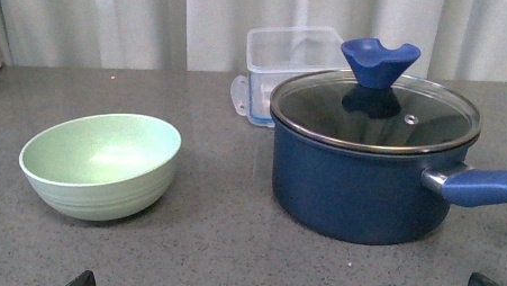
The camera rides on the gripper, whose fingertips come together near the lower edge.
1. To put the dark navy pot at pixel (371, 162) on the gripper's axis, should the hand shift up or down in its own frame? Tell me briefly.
You'd move down.
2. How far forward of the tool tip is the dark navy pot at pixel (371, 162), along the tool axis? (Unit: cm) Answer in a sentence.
For the fingertips to be even with the dark navy pot at pixel (371, 162), the arm must advance 20.1 cm.
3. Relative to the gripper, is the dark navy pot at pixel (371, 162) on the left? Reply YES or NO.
NO.
